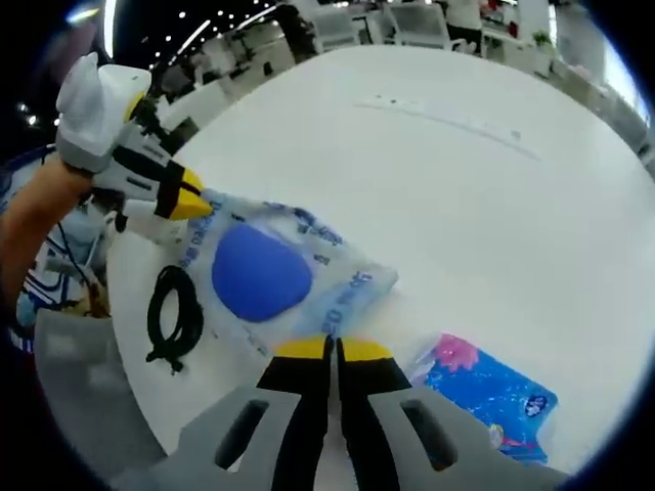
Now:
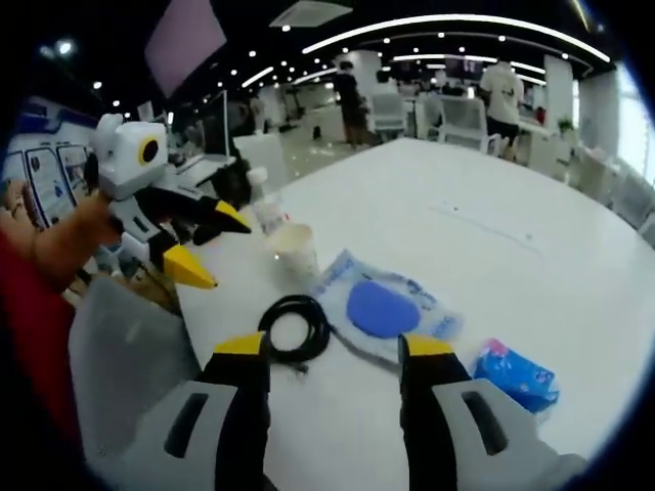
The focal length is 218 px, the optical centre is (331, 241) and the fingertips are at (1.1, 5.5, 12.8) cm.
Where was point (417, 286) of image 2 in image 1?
[308, 218]
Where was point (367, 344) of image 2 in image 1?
[231, 330]
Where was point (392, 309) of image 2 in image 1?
[270, 268]
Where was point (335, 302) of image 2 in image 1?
[202, 268]
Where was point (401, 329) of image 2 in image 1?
[283, 305]
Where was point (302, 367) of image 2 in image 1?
[177, 365]
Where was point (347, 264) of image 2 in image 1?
[212, 208]
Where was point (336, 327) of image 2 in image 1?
[202, 308]
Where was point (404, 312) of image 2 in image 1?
[288, 272]
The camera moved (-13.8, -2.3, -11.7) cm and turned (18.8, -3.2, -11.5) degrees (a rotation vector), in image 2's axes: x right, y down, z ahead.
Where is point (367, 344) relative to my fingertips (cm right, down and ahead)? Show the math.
Same point in image 1: (231, 330)
Lens distortion: too large to triangulate
Estimated depth ≈ 24.0 cm
Right of the camera ≈ 4.4 cm
Down from the camera ≈ 12.4 cm
Offset = (right, down, depth) - fingertips = (4.4, 12.4, 24.0) - (1.1, 5.5, 12.8) = (3.3, 6.9, 11.2) cm
Is that point where the fingertips would close? no
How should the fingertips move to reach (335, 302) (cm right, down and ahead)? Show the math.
Same point in image 1: (202, 268)
Lens distortion: too large to triangulate
Estimated depth ≈ 30.6 cm
Right of the camera ≈ 0.5 cm
Down from the camera ≈ 8.8 cm
Offset = (right, down, depth) - fingertips = (0.5, 8.8, 30.6) - (1.1, 5.5, 12.8) = (-0.6, 3.3, 17.8) cm
Is that point where the fingertips would close? no
